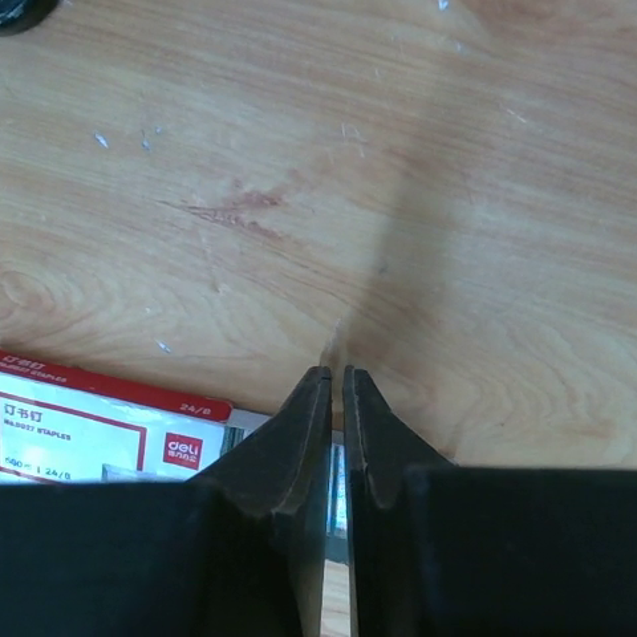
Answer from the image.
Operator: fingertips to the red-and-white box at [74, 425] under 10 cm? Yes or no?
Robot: Yes.
